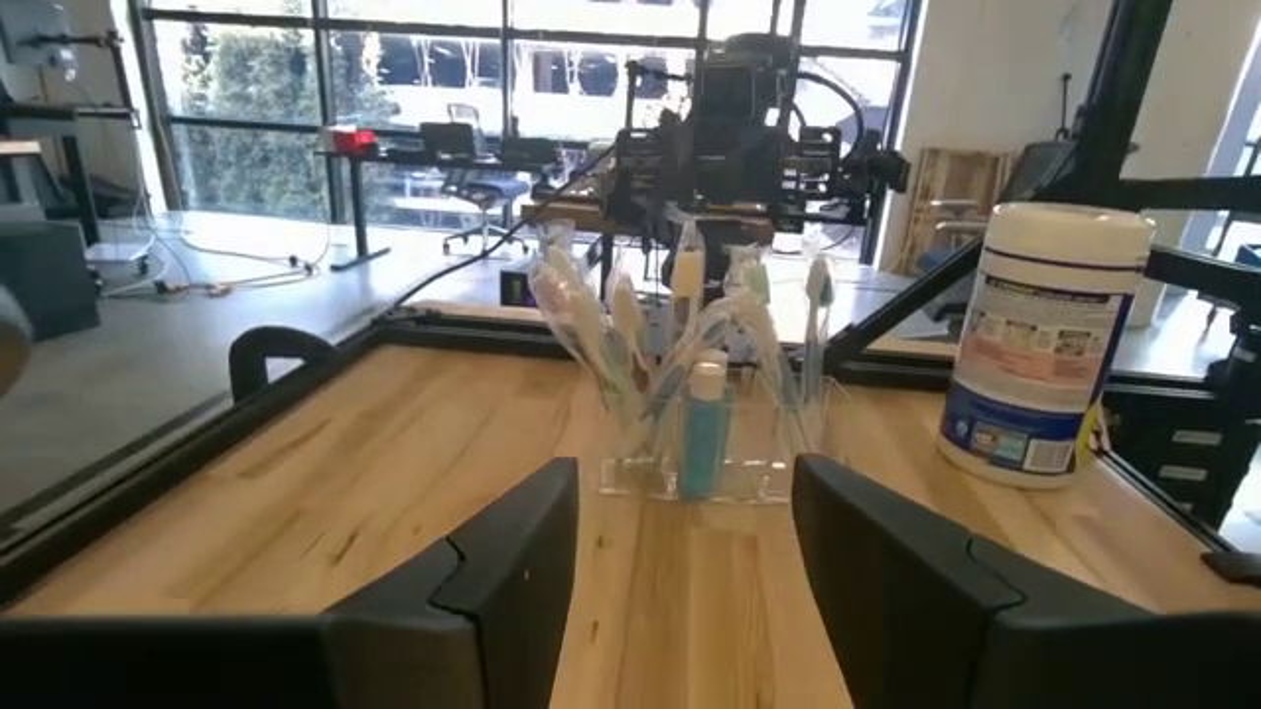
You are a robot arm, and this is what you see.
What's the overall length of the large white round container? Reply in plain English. Best guess, 0.21 m.
